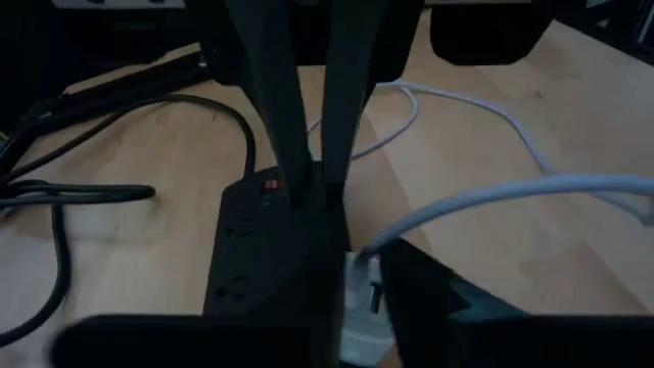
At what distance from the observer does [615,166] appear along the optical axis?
22.6 cm

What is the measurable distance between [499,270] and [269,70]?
0.180 metres

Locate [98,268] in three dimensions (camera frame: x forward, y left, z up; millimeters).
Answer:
(277, 195, -69)

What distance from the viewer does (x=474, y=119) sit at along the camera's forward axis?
29.2 centimetres

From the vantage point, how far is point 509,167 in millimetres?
248

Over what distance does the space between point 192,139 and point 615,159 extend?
1.278ft

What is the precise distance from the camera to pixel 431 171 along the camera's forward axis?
263 mm

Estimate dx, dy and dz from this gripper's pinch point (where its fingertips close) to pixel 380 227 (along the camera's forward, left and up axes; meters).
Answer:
(0.129, -0.027, -0.010)

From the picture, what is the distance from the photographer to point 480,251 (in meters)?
0.211

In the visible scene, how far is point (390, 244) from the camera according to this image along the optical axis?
94 mm

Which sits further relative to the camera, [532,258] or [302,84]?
[302,84]

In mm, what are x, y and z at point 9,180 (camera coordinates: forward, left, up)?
(378, 369, 8)

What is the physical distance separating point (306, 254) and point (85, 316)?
18.5cm

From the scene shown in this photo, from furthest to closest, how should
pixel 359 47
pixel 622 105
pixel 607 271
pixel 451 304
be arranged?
1. pixel 622 105
2. pixel 607 271
3. pixel 359 47
4. pixel 451 304

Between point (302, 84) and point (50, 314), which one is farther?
point (302, 84)

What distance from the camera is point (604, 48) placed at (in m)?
0.312

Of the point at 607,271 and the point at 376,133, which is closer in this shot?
the point at 607,271

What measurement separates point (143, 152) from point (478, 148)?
1.176ft

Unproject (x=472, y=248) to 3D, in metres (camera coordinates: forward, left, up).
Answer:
(0.213, -0.092, -0.040)

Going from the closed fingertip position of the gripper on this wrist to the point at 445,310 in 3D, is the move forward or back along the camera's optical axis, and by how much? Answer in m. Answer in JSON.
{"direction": "back", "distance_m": 0.051}

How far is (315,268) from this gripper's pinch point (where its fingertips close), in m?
0.035

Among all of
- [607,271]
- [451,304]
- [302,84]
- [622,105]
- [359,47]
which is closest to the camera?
[451,304]

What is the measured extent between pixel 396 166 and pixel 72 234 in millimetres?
313

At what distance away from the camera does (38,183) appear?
37.2 cm

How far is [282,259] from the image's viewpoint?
0.679 feet

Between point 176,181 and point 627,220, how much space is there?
1.191 feet

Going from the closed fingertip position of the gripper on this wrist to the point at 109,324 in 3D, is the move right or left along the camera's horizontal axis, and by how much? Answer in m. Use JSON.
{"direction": "left", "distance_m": 0.033}
